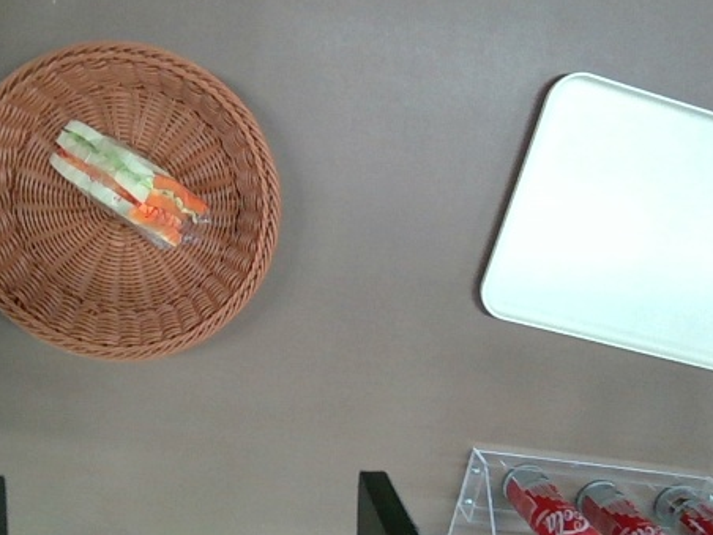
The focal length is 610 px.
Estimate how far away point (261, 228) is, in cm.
57.6
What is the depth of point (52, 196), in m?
0.59
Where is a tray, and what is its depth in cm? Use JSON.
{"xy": [642, 226], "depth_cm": 65.6}
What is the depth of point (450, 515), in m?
0.71
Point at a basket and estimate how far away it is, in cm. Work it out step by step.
Pixel: (27, 295)
Opposite edges: (115, 43), (115, 359)
Size in the image = 359 − 43 = 316 px
Physical size ≈ 29.0 cm
Depth = focal length × physical size / size in the image = 610 × 29.0 / 316 = 56.0 cm
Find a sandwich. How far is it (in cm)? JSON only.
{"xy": [130, 183], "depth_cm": 48.8}
